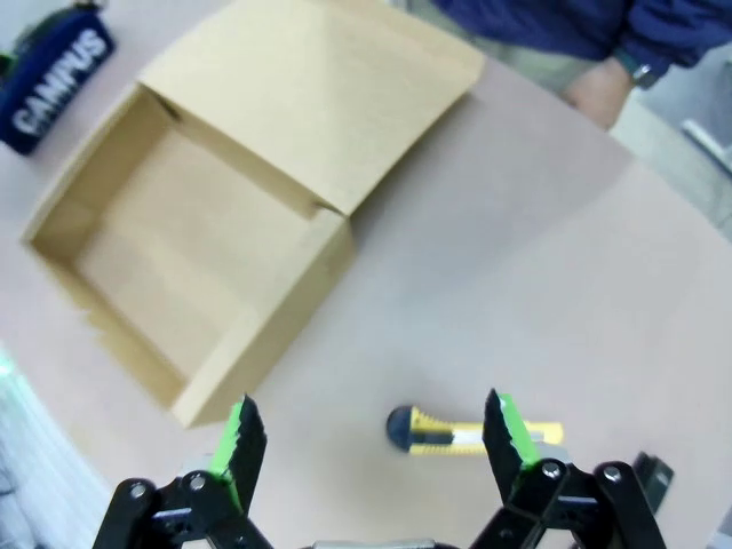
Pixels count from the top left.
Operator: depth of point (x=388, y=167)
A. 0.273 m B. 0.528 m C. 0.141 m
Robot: A. 0.273 m
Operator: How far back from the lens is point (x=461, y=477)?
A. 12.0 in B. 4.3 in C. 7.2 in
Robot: A. 12.0 in
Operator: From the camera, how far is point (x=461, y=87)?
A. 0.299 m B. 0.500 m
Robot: A. 0.299 m
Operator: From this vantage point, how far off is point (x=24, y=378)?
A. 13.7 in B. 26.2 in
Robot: A. 13.7 in
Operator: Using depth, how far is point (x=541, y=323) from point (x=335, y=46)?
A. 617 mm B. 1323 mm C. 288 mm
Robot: C. 288 mm
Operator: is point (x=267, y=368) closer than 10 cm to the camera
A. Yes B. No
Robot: B. No
